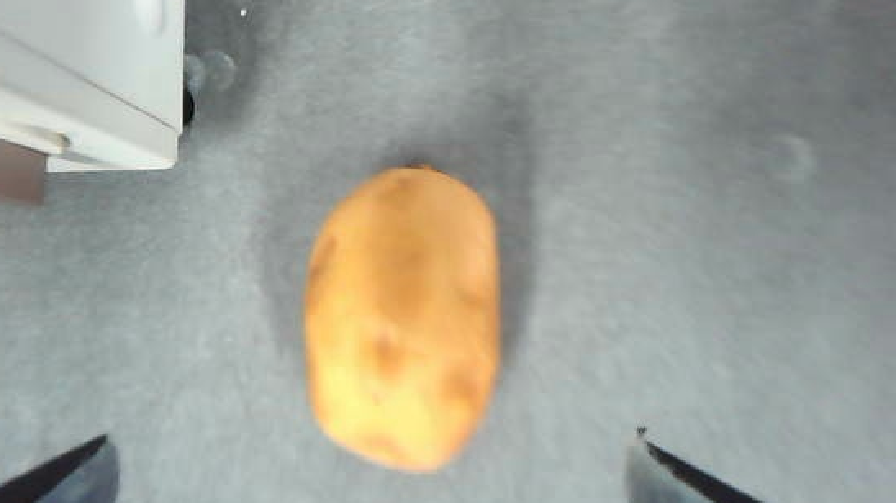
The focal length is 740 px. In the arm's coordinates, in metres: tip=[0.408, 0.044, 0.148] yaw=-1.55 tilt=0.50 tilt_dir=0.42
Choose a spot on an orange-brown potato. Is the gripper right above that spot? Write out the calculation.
Orange-brown potato: pixel (403, 317)
Where the gripper would land: (443, 425)
Error right in the image ≈ -0.010 m
Error up in the image ≈ 0.032 m
Image right, in the arm's axes = (cos(yaw), sin(yaw)) = (cos(-1.55), sin(-1.55)) = (0.021, -1.000)
Image up, in the arm's axes = (-sin(yaw), cos(yaw)) = (1.000, 0.021)
Move = error right · image right + error up · image up = -0.010 · (0.021, -1.000) + 0.032 · (1.000, 0.021) = (0.032, 0.011) m
Target = tip + move = (0.408, 0.044) + (0.032, 0.011) = (0.440, 0.055) m
Distance to move = √(0.032² + 0.011²) = 0.034 m
Lined up (within 0.02 m)? 0.034 ≥ 0.02, so no
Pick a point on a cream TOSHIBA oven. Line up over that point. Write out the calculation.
Cream TOSHIBA oven: pixel (13, 36)
Where the gripper would land: (443, 425)
Error right in the image ≈ -0.090 m
Error up in the image ≈ 0.091 m
Image right, in the arm's axes = (cos(yaw), sin(yaw)) = (cos(-1.55), sin(-1.55)) = (0.021, -1.000)
Image up, in the arm's axes = (-sin(yaw), cos(yaw)) = (1.000, 0.021)
Move = error right · image right + error up · image up = -0.090 · (0.021, -1.000) + 0.091 · (1.000, 0.021) = (0.089, 0.092) m
Target = tip + move = (0.408, 0.044) + (0.089, 0.092) = (0.497, 0.136) m
Distance to move = √(0.089² + 0.092²) = 0.128 m
Lined up before the move (within 0.02 m)? 0.128 ≥ 0.02, so no
